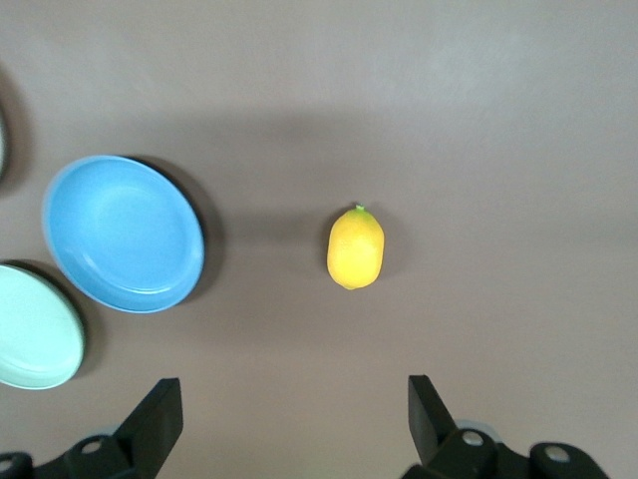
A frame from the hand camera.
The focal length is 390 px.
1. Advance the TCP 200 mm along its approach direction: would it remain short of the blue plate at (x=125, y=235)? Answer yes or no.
Yes
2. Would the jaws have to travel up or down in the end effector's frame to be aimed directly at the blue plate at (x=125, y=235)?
It's up in the gripper's frame.
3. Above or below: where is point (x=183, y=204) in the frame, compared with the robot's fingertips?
Point (x=183, y=204) appears above the robot's fingertips in the frame.
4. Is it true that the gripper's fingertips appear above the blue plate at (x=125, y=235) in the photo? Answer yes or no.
No.
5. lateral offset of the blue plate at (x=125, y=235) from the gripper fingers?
Something like 0.232 m left.
